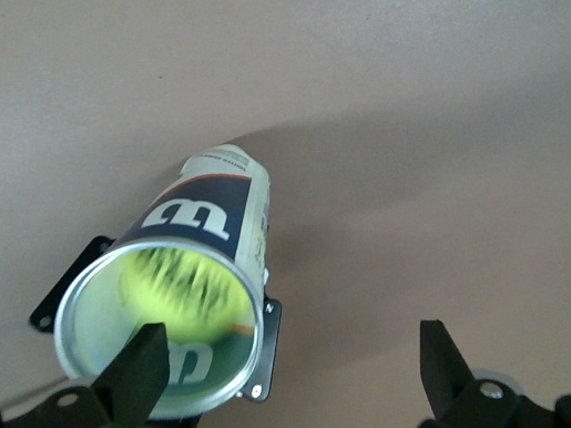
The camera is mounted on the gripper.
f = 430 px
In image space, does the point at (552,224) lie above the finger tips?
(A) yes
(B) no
(A) yes
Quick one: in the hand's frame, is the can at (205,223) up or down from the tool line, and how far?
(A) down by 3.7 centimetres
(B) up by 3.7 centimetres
(B) up by 3.7 centimetres
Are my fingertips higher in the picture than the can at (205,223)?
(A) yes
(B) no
(B) no
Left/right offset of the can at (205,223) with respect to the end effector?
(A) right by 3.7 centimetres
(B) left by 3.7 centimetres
(B) left by 3.7 centimetres
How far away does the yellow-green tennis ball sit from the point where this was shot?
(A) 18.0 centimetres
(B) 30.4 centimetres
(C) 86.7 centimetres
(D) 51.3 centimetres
(A) 18.0 centimetres
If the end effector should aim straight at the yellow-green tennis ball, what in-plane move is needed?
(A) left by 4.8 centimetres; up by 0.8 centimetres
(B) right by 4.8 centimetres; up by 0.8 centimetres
(A) left by 4.8 centimetres; up by 0.8 centimetres
